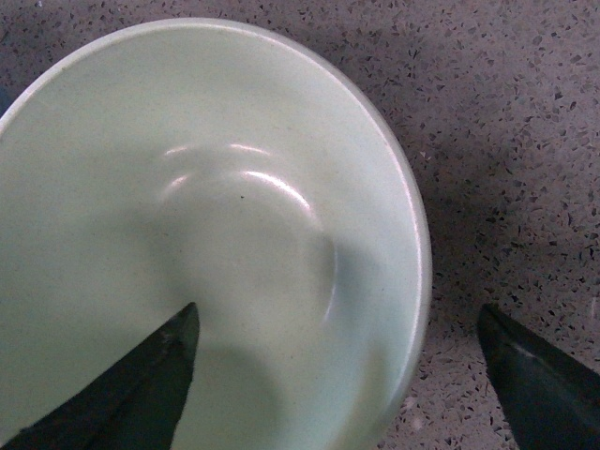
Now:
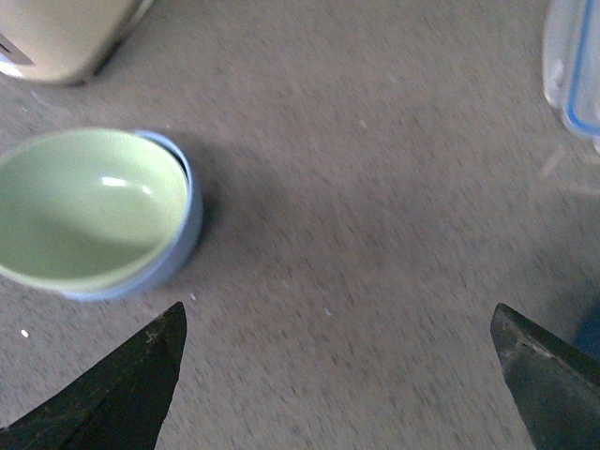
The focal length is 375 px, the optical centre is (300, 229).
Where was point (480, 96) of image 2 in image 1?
out of view
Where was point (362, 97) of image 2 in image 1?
out of view
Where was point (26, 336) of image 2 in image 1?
out of view
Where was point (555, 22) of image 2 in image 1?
out of view
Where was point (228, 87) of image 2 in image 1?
out of view
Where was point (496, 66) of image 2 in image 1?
out of view
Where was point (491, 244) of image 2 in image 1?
out of view
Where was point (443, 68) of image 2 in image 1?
out of view
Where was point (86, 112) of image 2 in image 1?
out of view
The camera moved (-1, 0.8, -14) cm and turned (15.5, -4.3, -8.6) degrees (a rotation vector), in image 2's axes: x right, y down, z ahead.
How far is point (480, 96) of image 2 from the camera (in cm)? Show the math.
Match in image 1: out of view, so can't triangulate
Depth ~ 31.1 cm
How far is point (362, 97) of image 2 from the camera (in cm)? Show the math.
Match in image 1: out of view, so can't triangulate
Depth ~ 33.9 cm
